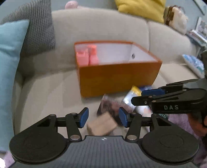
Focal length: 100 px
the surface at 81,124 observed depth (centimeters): 9.6
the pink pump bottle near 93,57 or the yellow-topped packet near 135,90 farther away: pink pump bottle
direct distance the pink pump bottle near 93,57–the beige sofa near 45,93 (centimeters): 23.7
